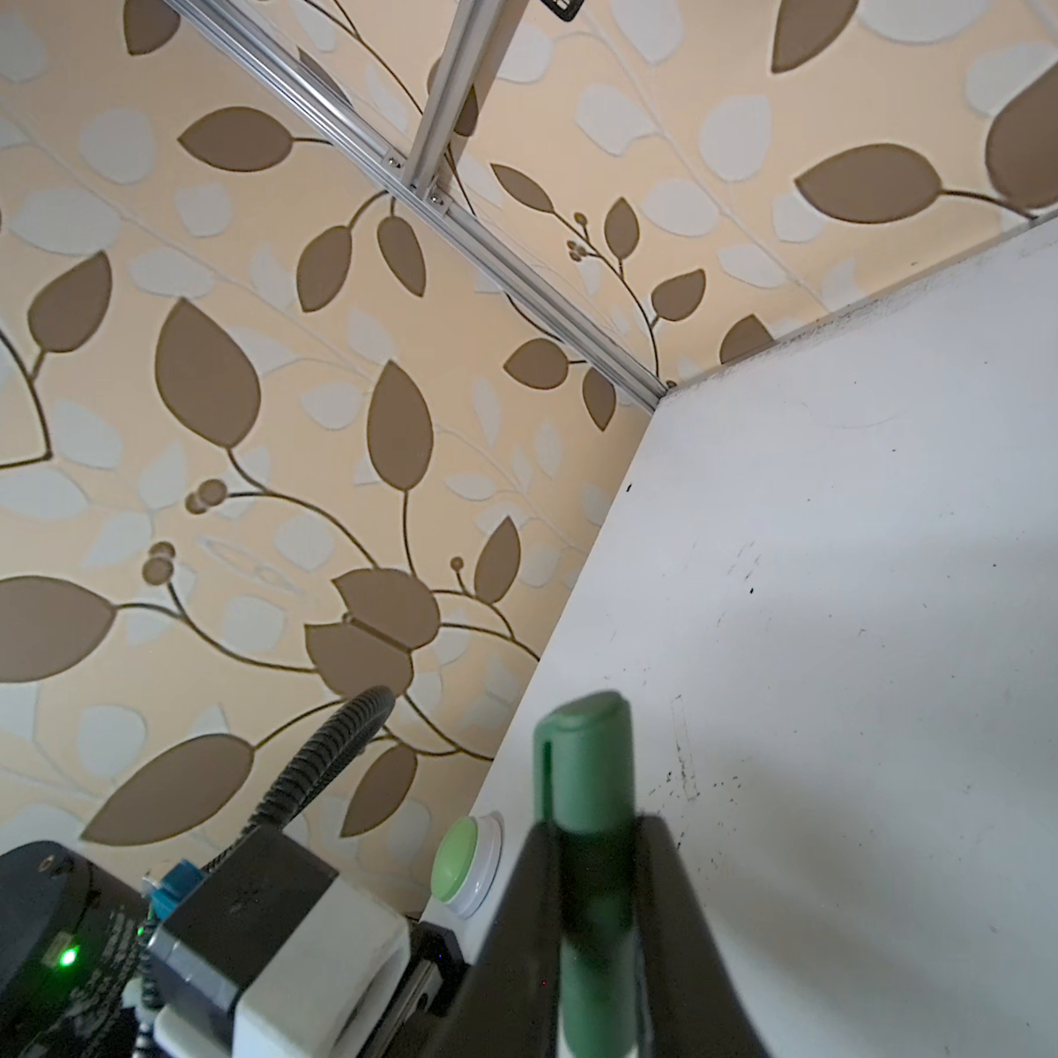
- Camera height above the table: 12.0 inches
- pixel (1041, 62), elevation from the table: 3.3 inches
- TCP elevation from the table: 9.6 inches
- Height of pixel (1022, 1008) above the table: 0.0 inches
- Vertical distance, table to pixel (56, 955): 11.8 inches
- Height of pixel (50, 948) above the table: 11.9 inches
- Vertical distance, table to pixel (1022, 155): 1.4 inches
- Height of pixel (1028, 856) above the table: 0.0 inches
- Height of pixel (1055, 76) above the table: 2.8 inches
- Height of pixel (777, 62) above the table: 7.9 inches
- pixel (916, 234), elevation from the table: 0.7 inches
